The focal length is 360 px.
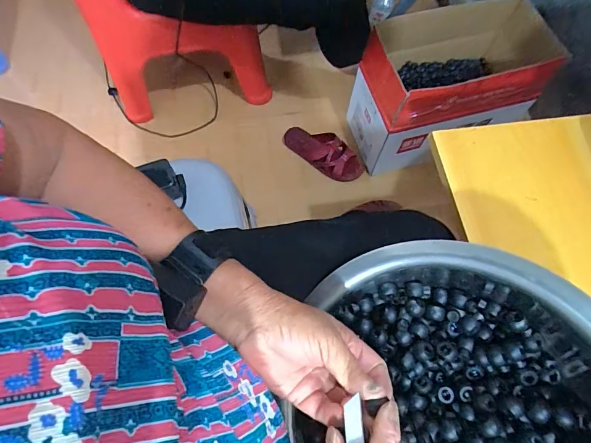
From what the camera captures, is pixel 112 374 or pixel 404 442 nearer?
pixel 112 374

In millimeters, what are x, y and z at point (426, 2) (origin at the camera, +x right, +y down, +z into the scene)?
(359, -601, 992)

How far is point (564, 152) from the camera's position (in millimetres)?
472

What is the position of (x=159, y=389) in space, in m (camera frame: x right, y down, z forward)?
(-0.067, 0.083, 0.179)

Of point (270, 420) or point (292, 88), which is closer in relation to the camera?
point (270, 420)

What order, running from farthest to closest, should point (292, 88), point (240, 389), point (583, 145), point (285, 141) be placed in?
point (292, 88) → point (285, 141) → point (583, 145) → point (240, 389)

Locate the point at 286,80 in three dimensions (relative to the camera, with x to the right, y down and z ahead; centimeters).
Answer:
(-3.0, -44.6, 114.4)

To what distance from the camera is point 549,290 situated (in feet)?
0.869

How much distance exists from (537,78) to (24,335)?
0.932 metres

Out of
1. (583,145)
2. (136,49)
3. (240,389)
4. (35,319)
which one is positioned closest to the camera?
(35,319)

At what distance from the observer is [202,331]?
278mm

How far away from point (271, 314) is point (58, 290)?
0.155 meters

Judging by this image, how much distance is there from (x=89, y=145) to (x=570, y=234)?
0.629m

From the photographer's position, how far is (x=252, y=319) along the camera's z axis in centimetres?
28.1

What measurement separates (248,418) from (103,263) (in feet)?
0.471

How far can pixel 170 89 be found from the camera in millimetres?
1093

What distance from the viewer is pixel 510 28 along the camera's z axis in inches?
34.11

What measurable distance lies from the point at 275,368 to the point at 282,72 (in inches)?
40.68

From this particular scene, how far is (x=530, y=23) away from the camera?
0.849 metres

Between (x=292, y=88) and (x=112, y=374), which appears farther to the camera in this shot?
(x=292, y=88)

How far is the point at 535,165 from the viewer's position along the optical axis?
18.96 inches

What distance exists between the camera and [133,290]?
191mm

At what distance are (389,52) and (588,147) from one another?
0.535 m
